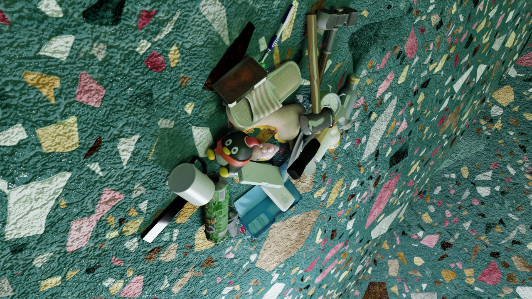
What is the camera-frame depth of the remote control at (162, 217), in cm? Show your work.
Opposite edges: (182, 197), (144, 240)
Physical span parallel to the image plane ≈ 15.1 cm
Span in the image = sqrt((182 - 144)^2 + (240 - 197)^2) = 57 px
Focal length ≈ 380 px
Distance = focal length * physical span / span in the image = 380 * 15.1 / 57 = 100.7 cm
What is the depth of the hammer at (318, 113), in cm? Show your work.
Opposite edges: (307, 15), (320, 132)
Physical span parallel to the image plane ≈ 32.2 cm
Span in the image = sqrt((320 - 307)^2 + (132 - 15)^2) = 118 px
Distance = focal length * physical span / span in the image = 380 * 32.2 / 118 = 103.7 cm
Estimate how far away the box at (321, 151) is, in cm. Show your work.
Opposite edges: (332, 132), (303, 172)
Physical span parallel to the image plane ≈ 16.8 cm
Span in the image = sqrt((332 - 303)^2 + (172 - 132)^2) = 49 px
Distance = focal length * physical span / span in the image = 380 * 16.8 / 49 = 130.3 cm
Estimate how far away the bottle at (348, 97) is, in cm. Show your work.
Opposite edges: (359, 78), (345, 116)
Physical span parallel to the image plane ≈ 14.0 cm
Span in the image = sqrt((359 - 345)^2 + (116 - 78)^2) = 40 px
Distance = focal length * physical span / span in the image = 380 * 14.0 / 40 = 133.0 cm
